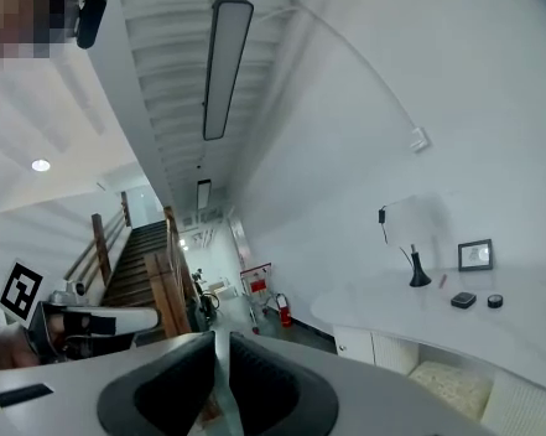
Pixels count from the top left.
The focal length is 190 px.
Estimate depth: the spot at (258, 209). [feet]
9.4 feet

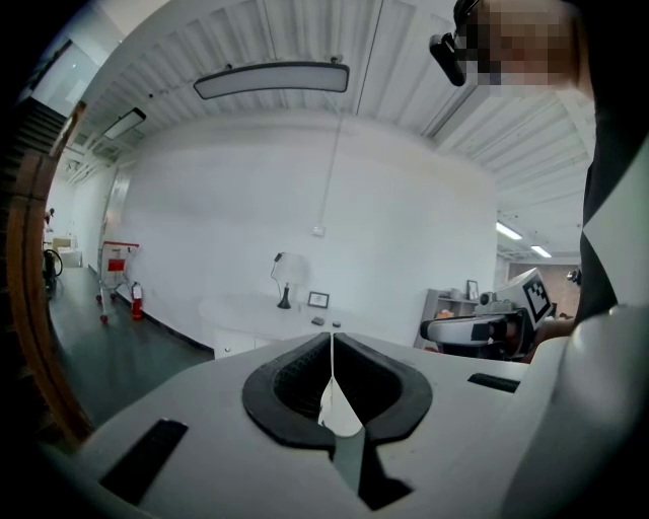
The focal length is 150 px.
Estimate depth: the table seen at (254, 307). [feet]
2.9 feet

